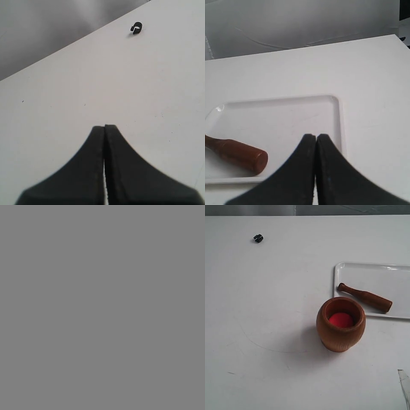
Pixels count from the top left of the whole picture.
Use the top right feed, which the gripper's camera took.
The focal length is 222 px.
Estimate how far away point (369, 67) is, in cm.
51.9
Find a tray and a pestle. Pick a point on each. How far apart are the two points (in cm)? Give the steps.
Tray: pixel (281, 117), depth ≈ 40.8 cm
Pestle: pixel (230, 151), depth ≈ 31.0 cm
Gap across the image ≈ 6.9 cm
Depth gap = 40.8 − 31.0 = 9.8 cm
Total distance = √(gap across the image² + depth gap²) = √(6.9² + 9.8²) = 12.0 cm
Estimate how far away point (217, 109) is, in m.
0.448
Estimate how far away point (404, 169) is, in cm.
28.8
